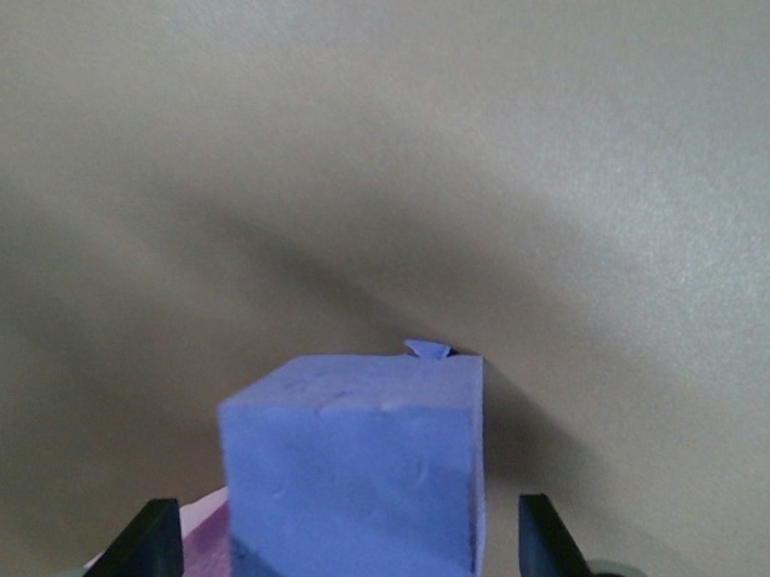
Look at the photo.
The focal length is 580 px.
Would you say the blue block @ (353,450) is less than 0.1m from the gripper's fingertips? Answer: Yes.
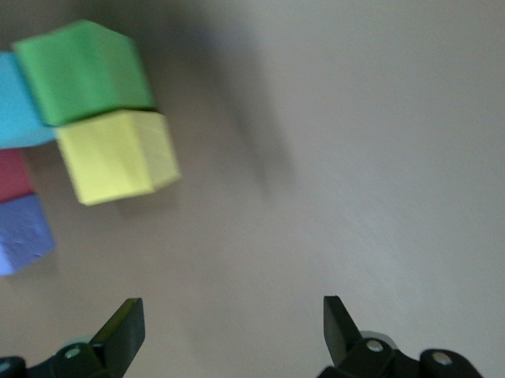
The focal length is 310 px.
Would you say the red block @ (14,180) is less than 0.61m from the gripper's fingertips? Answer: Yes.
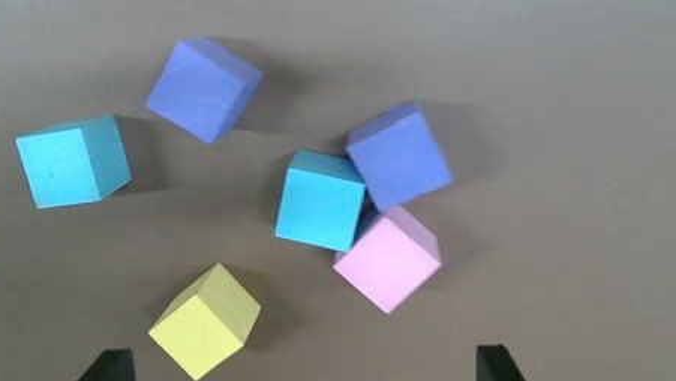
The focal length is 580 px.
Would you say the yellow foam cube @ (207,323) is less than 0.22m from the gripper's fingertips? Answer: No.
